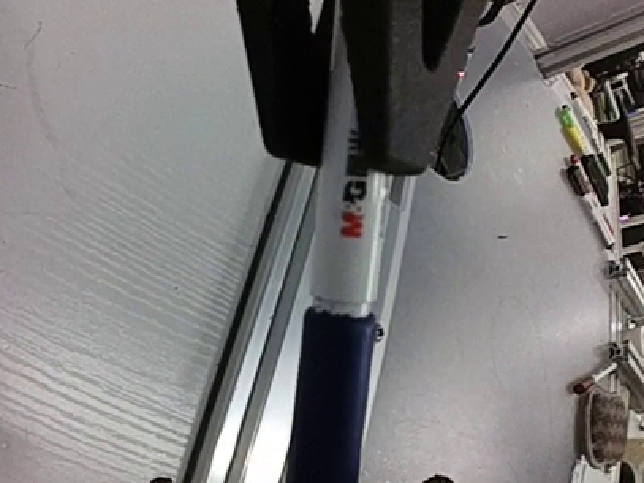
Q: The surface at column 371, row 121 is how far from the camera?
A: ~7 centimeters
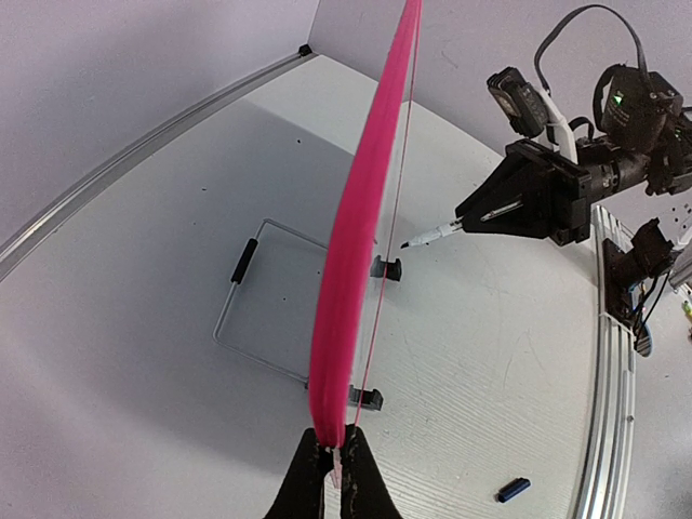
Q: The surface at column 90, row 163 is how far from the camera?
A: ~41 centimeters
